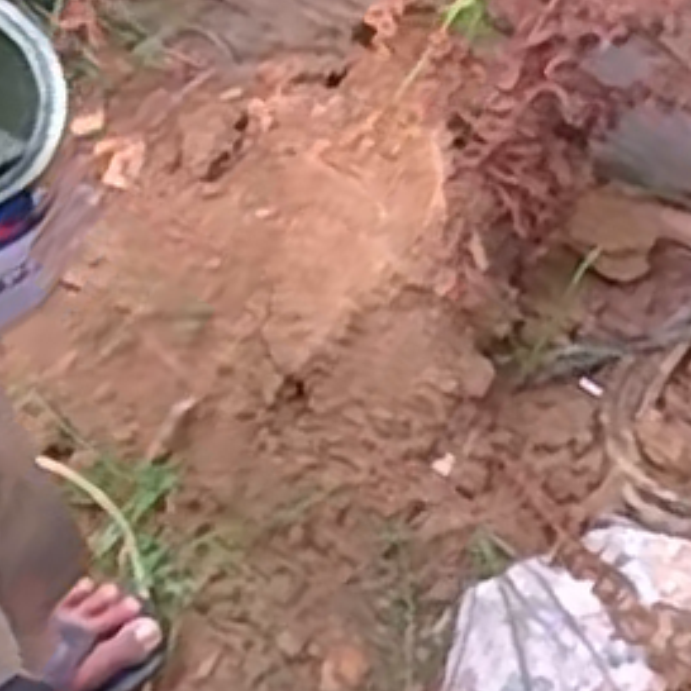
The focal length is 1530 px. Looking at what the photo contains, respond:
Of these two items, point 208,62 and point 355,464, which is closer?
point 355,464

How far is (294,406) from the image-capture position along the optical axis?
1325mm

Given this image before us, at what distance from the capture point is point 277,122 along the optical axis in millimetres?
1444

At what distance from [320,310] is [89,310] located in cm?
25.0

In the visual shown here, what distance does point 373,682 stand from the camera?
1.291 meters

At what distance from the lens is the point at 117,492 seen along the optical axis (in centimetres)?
134.9

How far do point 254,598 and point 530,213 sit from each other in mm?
409

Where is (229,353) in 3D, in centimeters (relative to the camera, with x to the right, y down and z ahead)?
(-10.1, 0.6, 134.4)

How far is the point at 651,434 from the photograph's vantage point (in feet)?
4.485

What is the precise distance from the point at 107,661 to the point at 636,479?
47.4 centimetres

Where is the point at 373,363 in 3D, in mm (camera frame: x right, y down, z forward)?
(24, 15, 1282)

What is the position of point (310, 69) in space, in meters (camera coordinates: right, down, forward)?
(-0.033, -0.260, 1.439)

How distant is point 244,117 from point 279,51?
0.233 ft

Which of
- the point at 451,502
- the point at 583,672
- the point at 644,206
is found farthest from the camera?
the point at 644,206

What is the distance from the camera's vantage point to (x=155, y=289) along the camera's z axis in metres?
1.403

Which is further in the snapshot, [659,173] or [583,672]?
[659,173]

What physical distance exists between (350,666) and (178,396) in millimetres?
280

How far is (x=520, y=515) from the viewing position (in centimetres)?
128.8

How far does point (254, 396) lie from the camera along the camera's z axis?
1.337 metres

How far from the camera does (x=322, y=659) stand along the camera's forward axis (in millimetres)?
1304

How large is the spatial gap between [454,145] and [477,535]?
12.99 inches

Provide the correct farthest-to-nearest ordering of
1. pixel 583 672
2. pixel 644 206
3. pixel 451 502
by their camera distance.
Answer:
pixel 644 206 > pixel 451 502 > pixel 583 672
